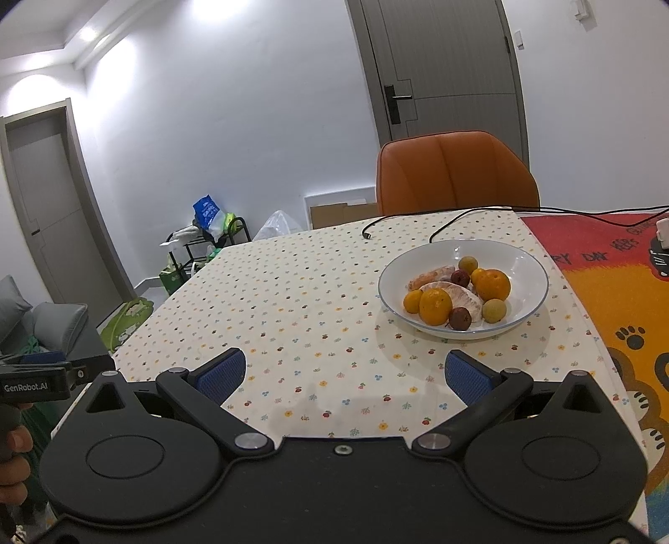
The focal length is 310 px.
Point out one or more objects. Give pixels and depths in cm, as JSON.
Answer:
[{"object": "smooth greenish fruit", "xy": [494, 311], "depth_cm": 30.3}, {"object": "peeled citrus segment", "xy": [453, 291], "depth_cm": 34.4}, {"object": "white bowl", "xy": [519, 261], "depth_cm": 35.9}, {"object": "round orange", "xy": [436, 306], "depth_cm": 31.7}, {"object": "bigger orange", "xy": [494, 286], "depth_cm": 32.2}, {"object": "dark red fruit", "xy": [460, 317], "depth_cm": 30.3}]

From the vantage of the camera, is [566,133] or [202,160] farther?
[202,160]

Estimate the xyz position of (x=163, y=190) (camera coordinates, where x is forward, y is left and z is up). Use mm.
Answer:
(2037, 1378, 661)

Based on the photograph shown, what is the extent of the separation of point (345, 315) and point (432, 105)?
1.549 m

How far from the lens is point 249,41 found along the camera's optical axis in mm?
1440

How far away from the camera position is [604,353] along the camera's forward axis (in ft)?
0.732

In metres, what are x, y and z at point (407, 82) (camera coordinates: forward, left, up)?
(1.445, -0.349, 1.064)

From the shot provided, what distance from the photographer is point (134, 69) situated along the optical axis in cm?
157.2

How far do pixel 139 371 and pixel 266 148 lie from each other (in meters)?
1.701

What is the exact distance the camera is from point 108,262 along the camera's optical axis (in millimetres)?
2213

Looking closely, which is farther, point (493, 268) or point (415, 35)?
point (415, 35)

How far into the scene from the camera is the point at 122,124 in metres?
1.813

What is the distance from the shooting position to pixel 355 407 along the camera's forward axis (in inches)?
10.43

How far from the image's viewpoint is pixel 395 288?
38.2cm

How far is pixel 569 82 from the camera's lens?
810mm

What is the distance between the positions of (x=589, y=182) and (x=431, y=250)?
1.018 metres

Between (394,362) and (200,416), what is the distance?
0.866 ft
